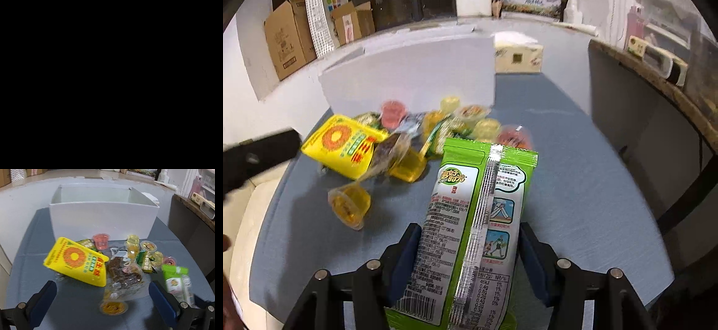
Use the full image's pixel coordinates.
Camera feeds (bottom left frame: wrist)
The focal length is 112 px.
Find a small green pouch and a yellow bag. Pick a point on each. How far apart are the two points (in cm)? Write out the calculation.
Small green pouch: pixel (145, 263), depth ≈ 24.3 cm
Yellow bag: pixel (78, 263), depth ≈ 22.1 cm
Difference in the image plane ≈ 14.7 cm
Depth difference = 24.3 - 22.1 = 2.2 cm
Distance = √(difference in the image plane² + depth difference²) = √(14.7² + 2.2²) = 14.9 cm
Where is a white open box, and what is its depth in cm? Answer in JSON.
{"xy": [104, 219], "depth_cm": 26.7}
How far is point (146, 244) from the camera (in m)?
0.289
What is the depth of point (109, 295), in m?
0.188
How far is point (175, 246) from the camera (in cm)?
35.0
